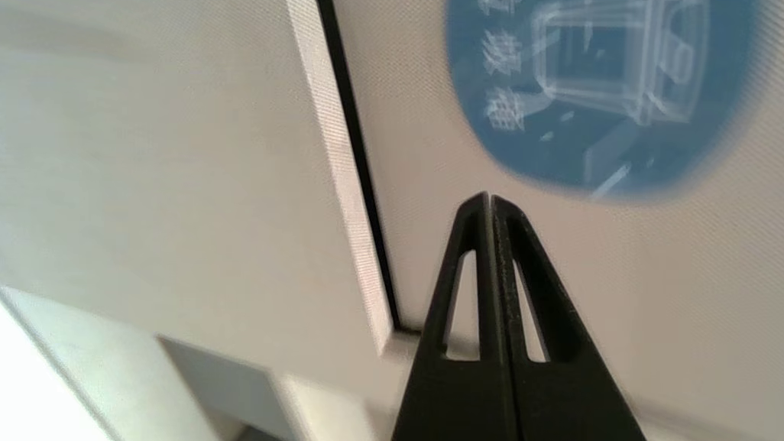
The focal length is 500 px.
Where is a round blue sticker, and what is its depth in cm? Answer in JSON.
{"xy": [600, 37], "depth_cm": 14.7}
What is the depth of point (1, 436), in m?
0.602
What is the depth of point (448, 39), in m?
0.172
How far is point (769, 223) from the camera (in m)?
0.154
